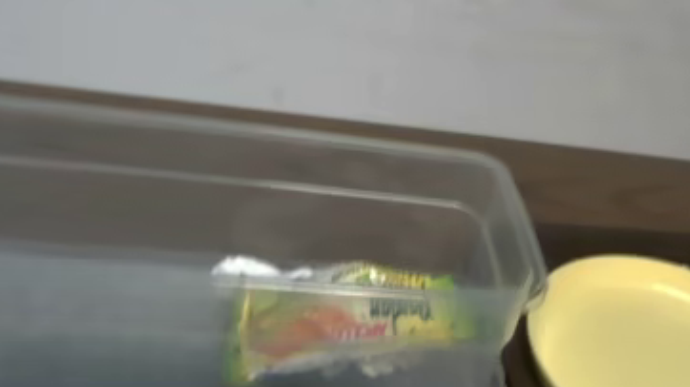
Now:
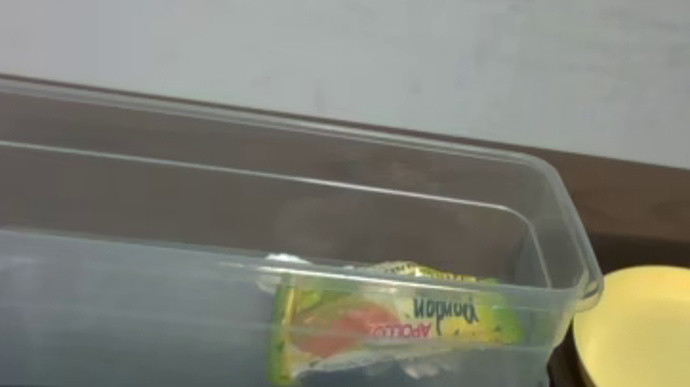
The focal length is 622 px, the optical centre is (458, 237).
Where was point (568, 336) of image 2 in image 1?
[519, 331]
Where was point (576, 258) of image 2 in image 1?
[522, 258]
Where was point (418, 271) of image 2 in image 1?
[373, 272]
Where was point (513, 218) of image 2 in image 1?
[466, 216]
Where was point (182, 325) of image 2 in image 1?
[135, 336]
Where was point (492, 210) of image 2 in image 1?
[447, 208]
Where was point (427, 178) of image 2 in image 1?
[381, 178]
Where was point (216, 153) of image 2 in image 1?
[168, 159]
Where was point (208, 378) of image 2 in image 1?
[165, 386]
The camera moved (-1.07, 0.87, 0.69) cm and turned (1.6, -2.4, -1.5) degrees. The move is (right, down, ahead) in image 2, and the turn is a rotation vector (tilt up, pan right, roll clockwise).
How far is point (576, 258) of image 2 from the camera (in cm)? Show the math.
Same point in image 1: (522, 258)
Lens distortion: small
Corrected for the turn = (522, 258) rotated by (-1.6, 2.4, 1.5) degrees = (548, 278)
Shift in x = 548 − 576 = -28 px
Pixels from centre = 548 − 458 = 90 px
Depth = (focal length × move right − pixels from centre × move ahead) / shift = (622 × (-1.07) − 90 × 0.69) / (-28) = (-665.54 − 62.1) / (-28) = -727.64 / (-28) = 26.0 cm
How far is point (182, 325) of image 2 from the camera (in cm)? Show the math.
Same point in image 1: (135, 336)
Lens distortion: small
Corrected for the turn = (135, 336) rotated by (-1.6, 2.4, 1.5) degrees = (163, 344)
Shift in x = 163 − 182 = -19 px
Pixels from centre = 163 − 458 = -295 px
Depth = (focal length × move right − pixels from centre × move ahead) / shift = (622 × (-1.07) − (-295) × 0.69) / (-19) = (-665.54 − (-203.55)) / (-19) = -461.99 / (-19) = 24.3 cm
